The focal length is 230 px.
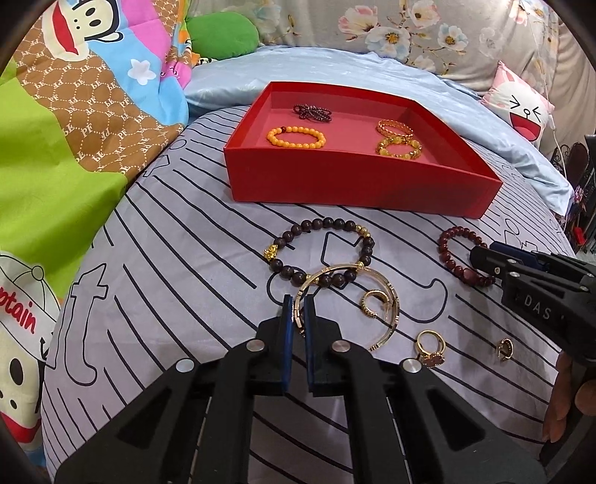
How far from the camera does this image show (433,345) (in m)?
0.11

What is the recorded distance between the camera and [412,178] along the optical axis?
0.15 m

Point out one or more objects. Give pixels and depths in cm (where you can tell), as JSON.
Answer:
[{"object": "small gold earring", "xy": [505, 349]}, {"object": "dark chain", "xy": [312, 112]}, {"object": "gold ring", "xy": [430, 348]}, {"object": "cartoon quilt", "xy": [75, 93]}, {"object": "red tray", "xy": [354, 186], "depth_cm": 16.3}, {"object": "dark bead bracelet", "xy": [324, 223]}]

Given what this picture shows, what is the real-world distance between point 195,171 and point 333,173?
140 mm

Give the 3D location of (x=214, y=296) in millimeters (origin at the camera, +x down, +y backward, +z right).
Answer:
(33, -128, -51)

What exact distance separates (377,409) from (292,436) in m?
0.07

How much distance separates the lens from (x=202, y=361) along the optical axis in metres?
0.10

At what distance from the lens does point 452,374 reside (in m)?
0.10

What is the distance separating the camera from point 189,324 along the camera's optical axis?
0.381 ft

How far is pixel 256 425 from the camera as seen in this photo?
85 millimetres

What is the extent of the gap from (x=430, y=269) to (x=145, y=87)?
1.472 feet

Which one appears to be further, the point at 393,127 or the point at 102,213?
the point at 393,127

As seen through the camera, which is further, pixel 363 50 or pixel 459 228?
pixel 363 50

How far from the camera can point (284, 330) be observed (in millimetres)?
86

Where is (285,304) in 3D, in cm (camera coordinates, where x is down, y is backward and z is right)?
(3.1, -11.0, -0.6)

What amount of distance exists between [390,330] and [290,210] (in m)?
0.11

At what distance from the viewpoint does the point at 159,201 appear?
0.583ft
